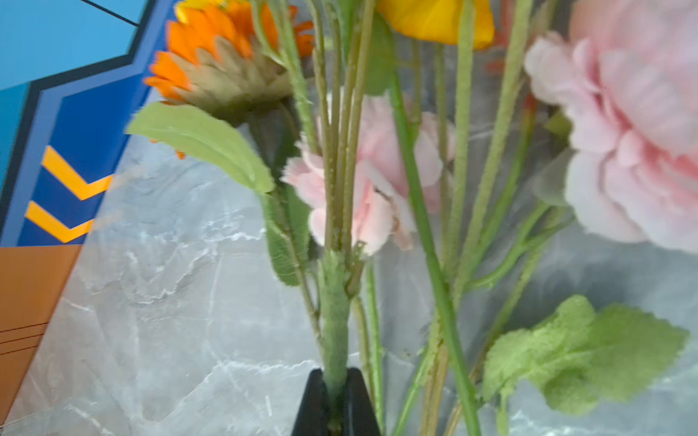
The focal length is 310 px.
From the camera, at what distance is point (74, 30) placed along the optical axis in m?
0.271

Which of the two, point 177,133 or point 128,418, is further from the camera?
point 128,418

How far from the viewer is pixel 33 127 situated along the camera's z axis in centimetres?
30.7

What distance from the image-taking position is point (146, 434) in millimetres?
297

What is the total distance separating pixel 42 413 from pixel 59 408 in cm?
8.5

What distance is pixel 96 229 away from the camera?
375mm

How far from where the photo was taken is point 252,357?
0.219 m

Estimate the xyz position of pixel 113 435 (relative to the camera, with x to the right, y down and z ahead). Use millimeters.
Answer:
(-256, 220, 335)

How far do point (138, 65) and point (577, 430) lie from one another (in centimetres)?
43.6

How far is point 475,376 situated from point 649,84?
0.110 meters

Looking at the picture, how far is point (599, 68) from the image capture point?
0.078 metres

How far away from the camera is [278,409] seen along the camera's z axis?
0.204m

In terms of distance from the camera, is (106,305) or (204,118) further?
(106,305)

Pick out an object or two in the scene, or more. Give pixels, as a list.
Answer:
- fuzzy green stem (335,303)

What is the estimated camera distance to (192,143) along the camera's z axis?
0.520 feet

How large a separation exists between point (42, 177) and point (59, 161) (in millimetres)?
27

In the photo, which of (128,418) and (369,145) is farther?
(128,418)

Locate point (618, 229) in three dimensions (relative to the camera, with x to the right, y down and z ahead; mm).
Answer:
(69, 3, 83)
